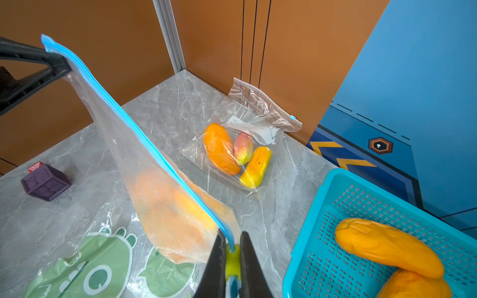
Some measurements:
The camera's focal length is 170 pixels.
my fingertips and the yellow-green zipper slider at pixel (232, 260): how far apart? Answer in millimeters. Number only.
14
